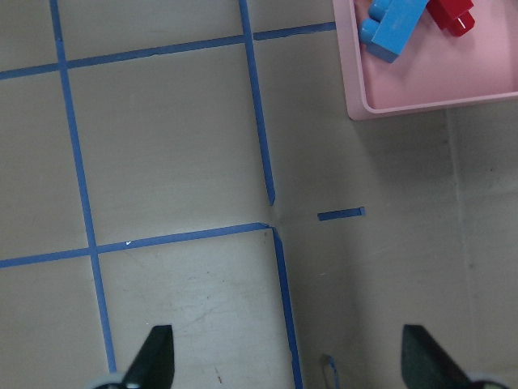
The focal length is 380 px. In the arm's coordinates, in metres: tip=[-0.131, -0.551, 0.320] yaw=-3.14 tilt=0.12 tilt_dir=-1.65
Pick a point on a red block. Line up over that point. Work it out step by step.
Red block: pixel (450, 14)
Spot straight below the gripper: (270, 241)
Offset right in the image ≈ 0.215 m
Offset up in the image ≈ 0.269 m
Image right, in the arm's axes = (cos(yaw), sin(yaw)) = (cos(-3.14), sin(-3.14)) = (-1.000, -0.002)
Image up, in the arm's axes = (-sin(yaw), cos(yaw)) = (0.002, -1.000)
Move = offset right × image right + offset up × image up = 0.215 × (-1.000, -0.002) + 0.269 × (0.002, -1.000) = (-0.214, -0.269) m
Goal = tip + move = (-0.131, -0.551) + (-0.214, -0.269) = (-0.345, -0.820) m
Distance to move = √((-0.214)² + (-0.269)²) = 0.344 m
Lined up before moving (within 0.02 m)? 0.344 ≥ 0.02, so no
